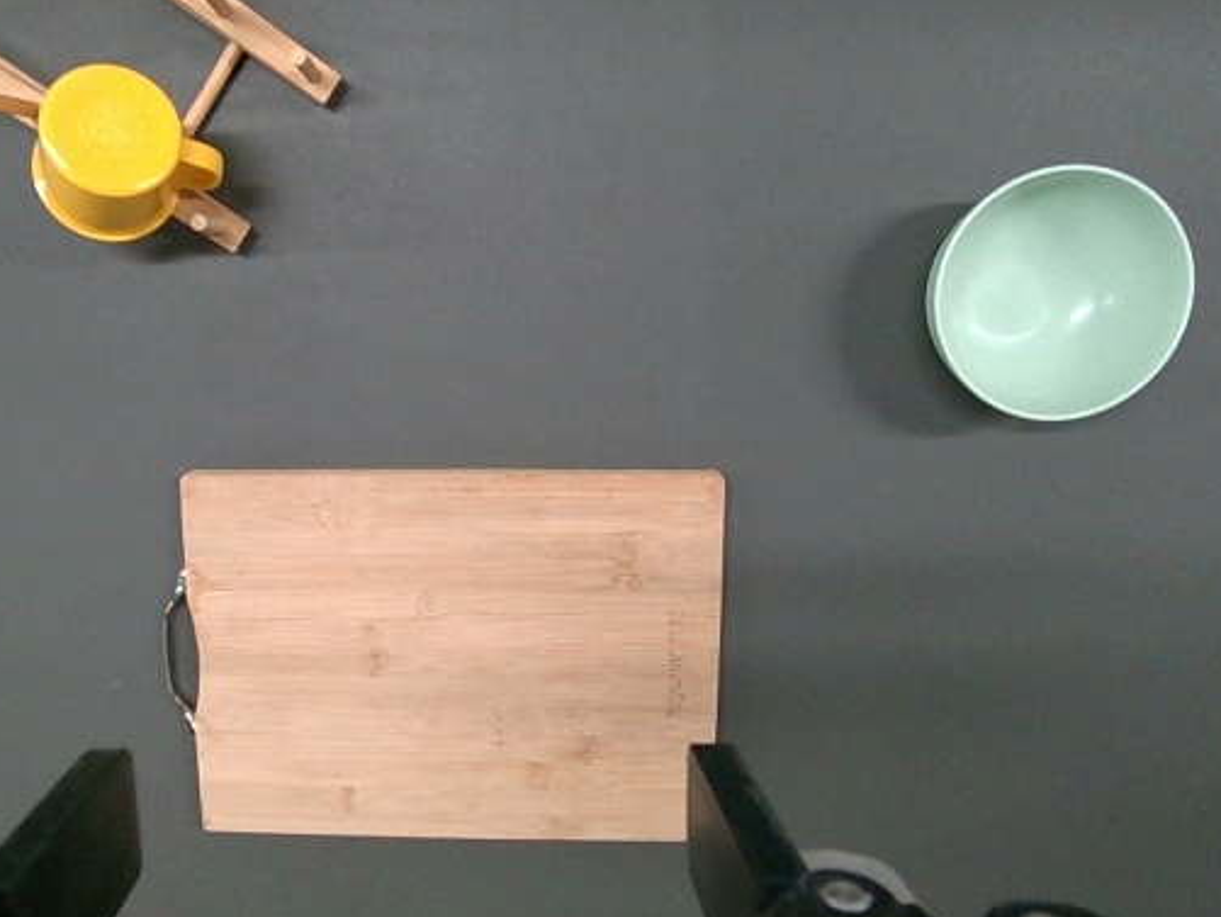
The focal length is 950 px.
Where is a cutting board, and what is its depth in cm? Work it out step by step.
Location: (443, 653)
Edges: (200, 656), (718, 656)
Size in pixels = 718 − 200 = 518 px
Physical size ≈ 32.3 cm
Distance = focal length × physical size ÷ size in pixels = 950 × 32.3 ÷ 518 = 59.2 cm
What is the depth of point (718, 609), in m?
0.571
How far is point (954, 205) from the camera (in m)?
0.542
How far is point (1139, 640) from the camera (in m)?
0.576
